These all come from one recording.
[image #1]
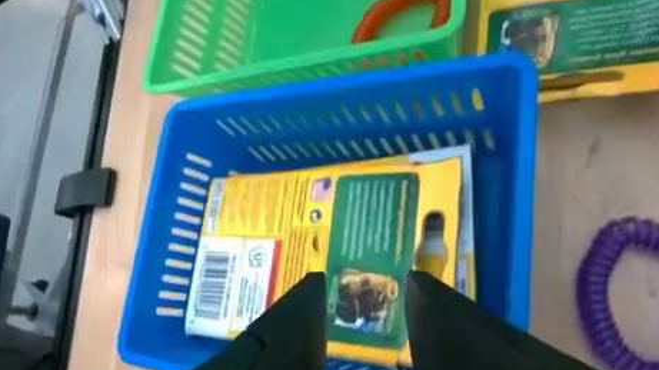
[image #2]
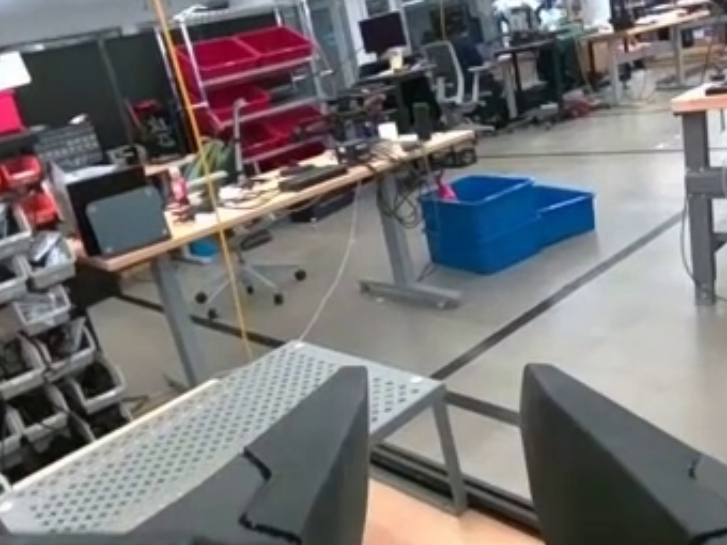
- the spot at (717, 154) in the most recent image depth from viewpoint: 269 cm.
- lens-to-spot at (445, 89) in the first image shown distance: 16 cm.
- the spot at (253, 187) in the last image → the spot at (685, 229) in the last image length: 211 cm.
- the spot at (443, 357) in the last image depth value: 270 cm.
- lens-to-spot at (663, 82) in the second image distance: 541 cm.
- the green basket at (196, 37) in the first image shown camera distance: 25 cm.
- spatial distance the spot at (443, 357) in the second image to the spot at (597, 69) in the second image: 371 cm.
